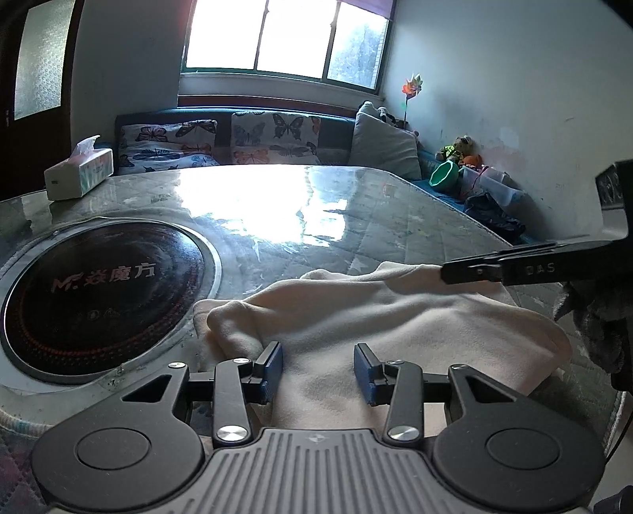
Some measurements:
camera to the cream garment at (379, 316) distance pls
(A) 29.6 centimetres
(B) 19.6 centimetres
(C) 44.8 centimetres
(B)
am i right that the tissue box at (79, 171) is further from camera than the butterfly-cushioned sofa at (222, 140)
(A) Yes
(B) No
(B)
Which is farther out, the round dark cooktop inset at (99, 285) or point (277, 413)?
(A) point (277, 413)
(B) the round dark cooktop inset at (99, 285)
(B)
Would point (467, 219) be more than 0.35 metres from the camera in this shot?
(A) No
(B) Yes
(B)
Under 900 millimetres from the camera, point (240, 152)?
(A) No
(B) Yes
(A)
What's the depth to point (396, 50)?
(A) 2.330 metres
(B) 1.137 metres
(A)
